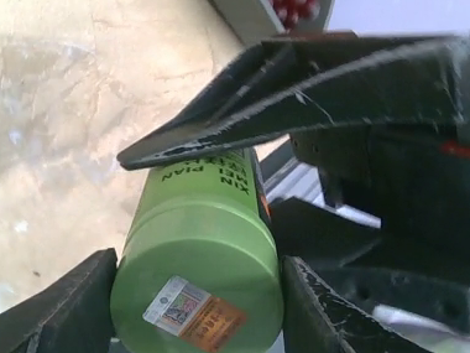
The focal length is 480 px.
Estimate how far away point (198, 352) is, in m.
0.140
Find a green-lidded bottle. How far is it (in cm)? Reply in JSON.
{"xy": [196, 292], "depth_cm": 13.2}
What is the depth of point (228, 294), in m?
0.132
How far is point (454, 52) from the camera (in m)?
0.124
